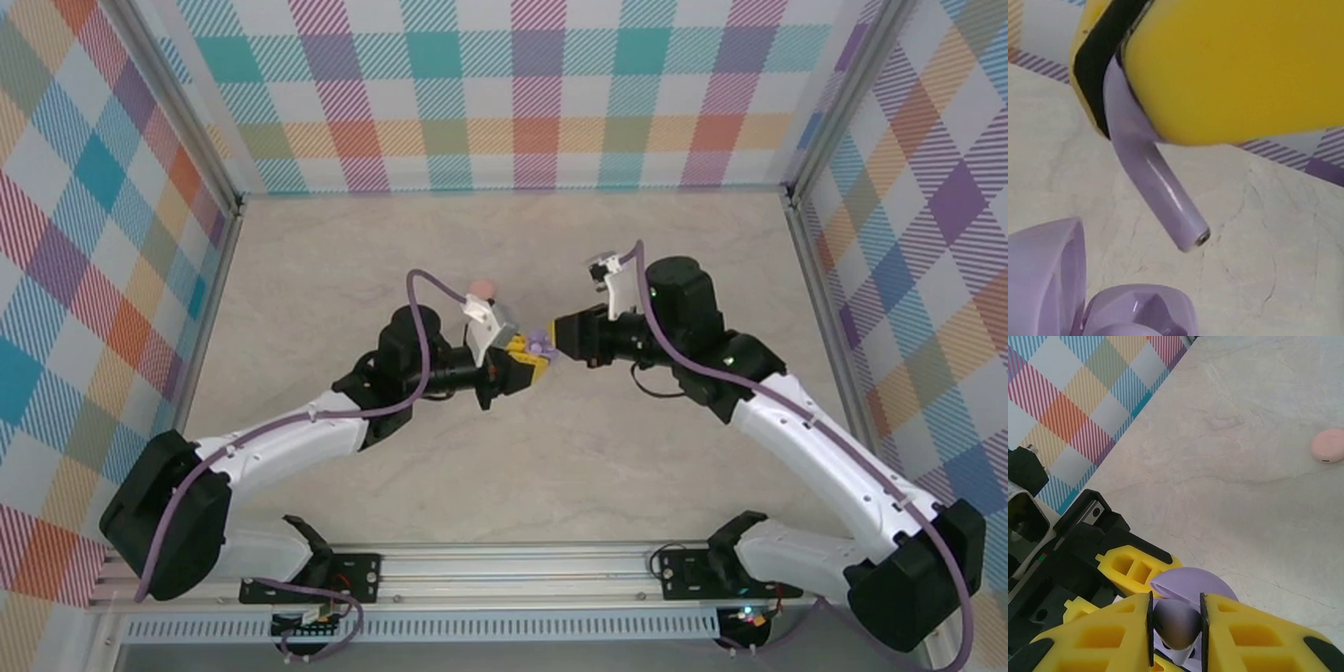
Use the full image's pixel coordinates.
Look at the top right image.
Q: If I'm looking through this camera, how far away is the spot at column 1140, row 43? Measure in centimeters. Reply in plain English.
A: About 6.2 cm from the camera.
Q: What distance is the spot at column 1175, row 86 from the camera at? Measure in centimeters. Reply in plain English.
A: It's roughly 6.3 cm from the lens.
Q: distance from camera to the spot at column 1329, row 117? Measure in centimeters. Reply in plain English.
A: About 6.2 cm.
